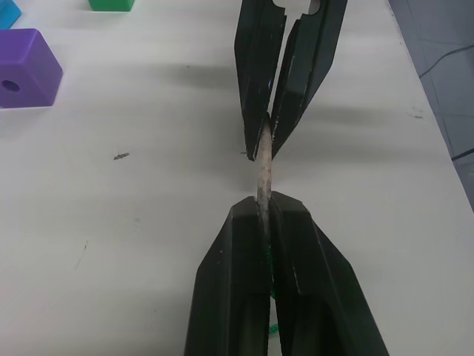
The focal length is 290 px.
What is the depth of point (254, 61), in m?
0.099
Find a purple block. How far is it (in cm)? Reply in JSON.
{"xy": [30, 70], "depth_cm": 14.5}
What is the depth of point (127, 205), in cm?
12.7
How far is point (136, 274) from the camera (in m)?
0.112
